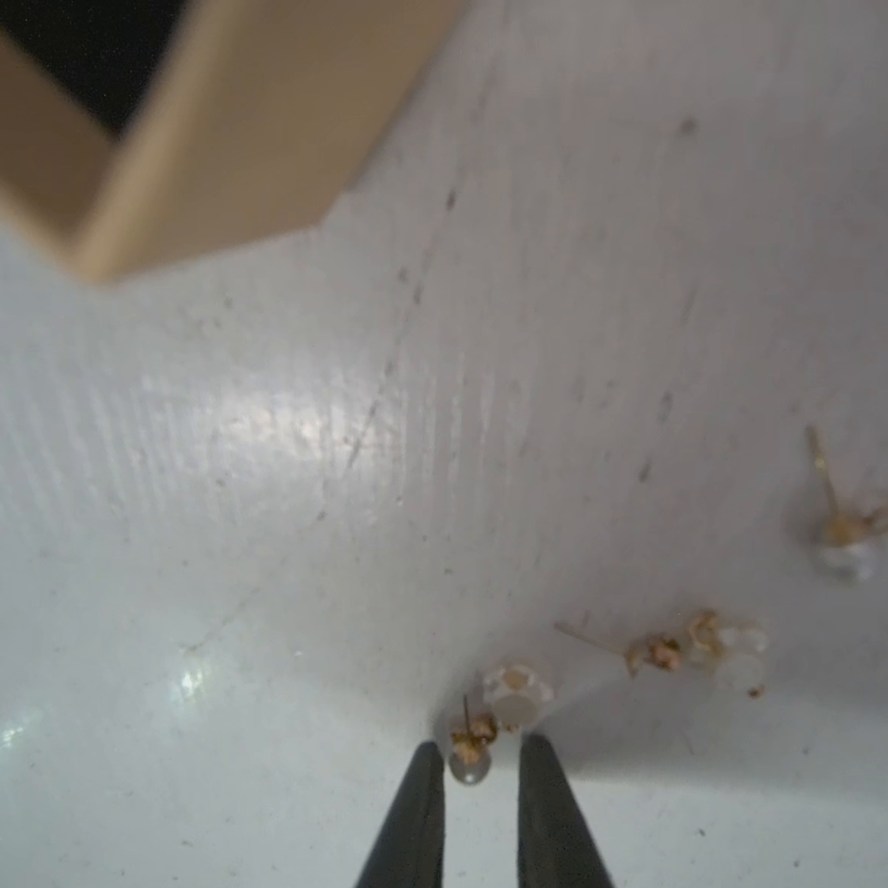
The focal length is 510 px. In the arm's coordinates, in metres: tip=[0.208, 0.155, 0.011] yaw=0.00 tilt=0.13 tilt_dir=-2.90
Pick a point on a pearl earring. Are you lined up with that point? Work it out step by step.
Pearl earring: pixel (470, 762)
Going straight down, the gripper lands at: (458, 761)
Error right in the picture ≈ 0.002 m
Error up in the picture ≈ 0.002 m
Picture right, in the arm's axes = (cos(yaw), sin(yaw)) = (cos(0.00), sin(0.00)) = (1.000, 0.000)
Picture up, in the arm's axes = (-sin(yaw), cos(yaw)) = (0.000, 1.000)
Move = error right · picture right + error up · picture up = 0.002 · (1.000, 0.000) + 0.002 · (0.000, 1.000) = (0.002, 0.002) m
New position = tip + move = (0.208, 0.155) + (0.002, 0.002) = (0.210, 0.157) m
Length of the move = √(0.002² + 0.002²) = 0.003 m
Lined up (within 0.02 m)? 0.003 < 0.02, so yes
